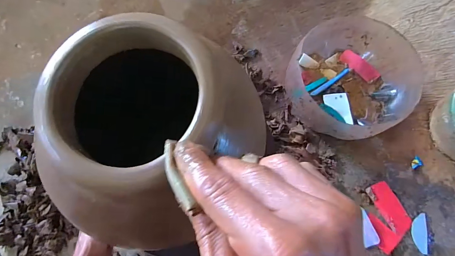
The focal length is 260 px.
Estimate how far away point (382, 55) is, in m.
0.50
